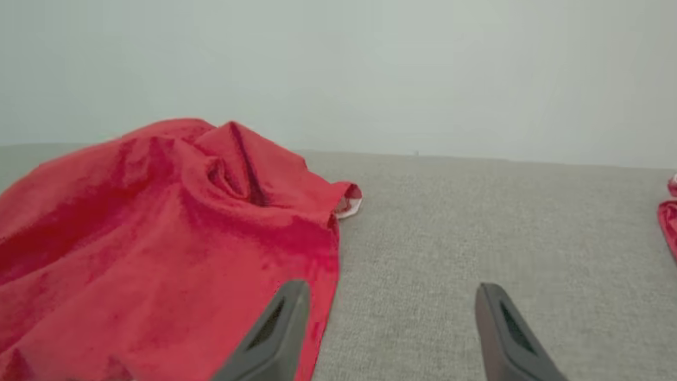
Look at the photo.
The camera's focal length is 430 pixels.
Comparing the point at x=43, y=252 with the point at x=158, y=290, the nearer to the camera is the point at x=158, y=290.
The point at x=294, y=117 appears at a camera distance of 70.0 centimeters.
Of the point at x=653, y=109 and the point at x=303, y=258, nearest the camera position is the point at x=303, y=258.
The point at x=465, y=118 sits 62.4 centimeters from the camera.
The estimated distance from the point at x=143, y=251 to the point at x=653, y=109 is 63.9 centimeters.
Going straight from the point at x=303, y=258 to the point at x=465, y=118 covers 45.4 centimeters.
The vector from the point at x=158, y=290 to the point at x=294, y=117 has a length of 51.7 centimeters.
